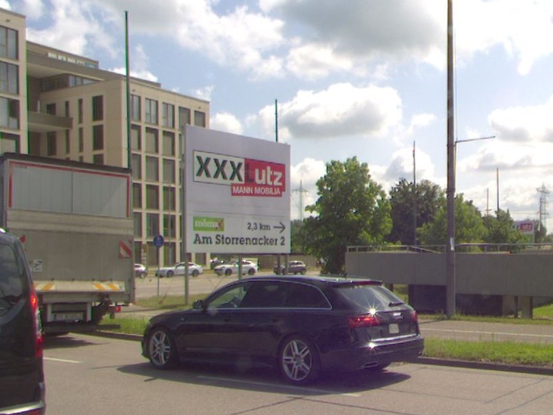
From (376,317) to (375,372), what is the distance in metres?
1.50

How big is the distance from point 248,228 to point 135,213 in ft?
33.8

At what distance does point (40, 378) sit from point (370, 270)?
79.4 feet

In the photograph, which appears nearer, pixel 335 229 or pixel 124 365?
pixel 124 365

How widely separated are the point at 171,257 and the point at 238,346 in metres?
73.3

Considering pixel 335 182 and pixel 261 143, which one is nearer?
pixel 261 143

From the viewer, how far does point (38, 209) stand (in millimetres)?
14767

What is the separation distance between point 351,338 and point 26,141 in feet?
248

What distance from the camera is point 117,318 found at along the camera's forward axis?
17.7m

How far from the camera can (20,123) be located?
258 feet

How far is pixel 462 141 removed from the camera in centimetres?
1586

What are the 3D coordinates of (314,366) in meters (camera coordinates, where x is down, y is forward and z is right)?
(1.99, 8.61, 0.50)

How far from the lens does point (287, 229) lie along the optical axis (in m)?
27.1

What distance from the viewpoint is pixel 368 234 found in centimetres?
3655

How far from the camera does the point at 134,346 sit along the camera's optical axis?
14.6 m

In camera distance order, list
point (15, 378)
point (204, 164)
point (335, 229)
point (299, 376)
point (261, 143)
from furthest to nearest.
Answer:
1. point (335, 229)
2. point (261, 143)
3. point (204, 164)
4. point (299, 376)
5. point (15, 378)

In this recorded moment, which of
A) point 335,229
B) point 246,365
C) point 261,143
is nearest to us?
point 246,365

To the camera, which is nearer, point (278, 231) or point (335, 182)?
point (278, 231)

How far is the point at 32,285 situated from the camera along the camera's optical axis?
577cm

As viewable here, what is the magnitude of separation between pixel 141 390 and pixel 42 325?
3272 mm

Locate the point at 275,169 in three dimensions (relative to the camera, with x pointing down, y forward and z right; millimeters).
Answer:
(-1419, 26749, 35)

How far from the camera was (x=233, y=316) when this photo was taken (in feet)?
31.9

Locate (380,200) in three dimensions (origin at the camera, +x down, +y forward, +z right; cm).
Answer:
(-43, 3858, 610)
